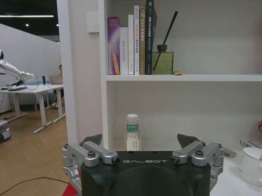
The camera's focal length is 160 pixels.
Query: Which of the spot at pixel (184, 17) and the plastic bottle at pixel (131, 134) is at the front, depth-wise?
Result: The plastic bottle at pixel (131, 134)
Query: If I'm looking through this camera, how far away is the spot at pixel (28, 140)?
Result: About 250.0 cm
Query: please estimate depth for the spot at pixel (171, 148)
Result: About 75.4 cm
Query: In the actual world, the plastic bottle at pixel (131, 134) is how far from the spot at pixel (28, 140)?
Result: About 255.7 cm
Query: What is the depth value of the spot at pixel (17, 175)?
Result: About 170.8 cm
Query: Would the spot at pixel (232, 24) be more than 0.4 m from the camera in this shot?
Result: Yes
